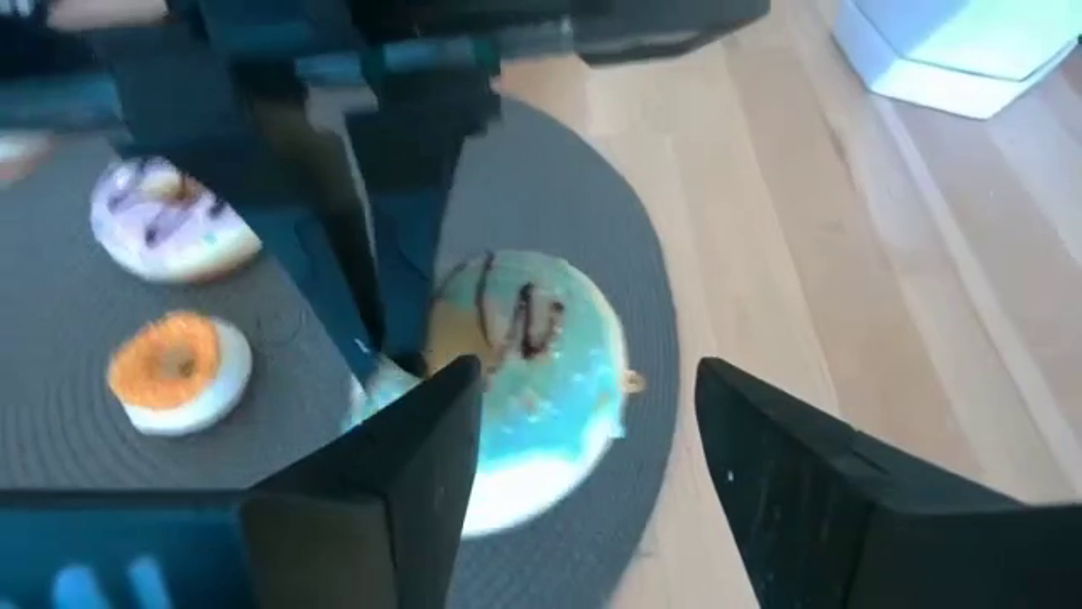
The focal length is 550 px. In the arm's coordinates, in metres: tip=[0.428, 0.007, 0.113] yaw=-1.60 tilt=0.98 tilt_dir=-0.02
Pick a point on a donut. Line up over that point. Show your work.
Donut: at (526, 366)
Where the gripper would land: (590, 420)
Gap right in the image ≈ -0.014 m
Gap up in the image ≈ 0.012 m
Image right, in the arm's axes = (cos(yaw), sin(yaw)) = (cos(-1.60), sin(-1.60)) = (-0.029, -1.000)
Image up, in the arm's axes = (-sin(yaw), cos(yaw)) = (1.000, -0.029)
Move = gap right × image right + gap up × image up = -0.014 × (-0.029, -1.000) + 0.012 × (1.000, -0.029) = (0.012, 0.014) m
Target = tip + move = (0.428, 0.007) + (0.012, 0.014) = (0.440, 0.021) m
Distance to move = √(0.012² + 0.014²) = 0.018 m
Lined up to begin with (within 0.02 m)? 0.018 < 0.02, so yes
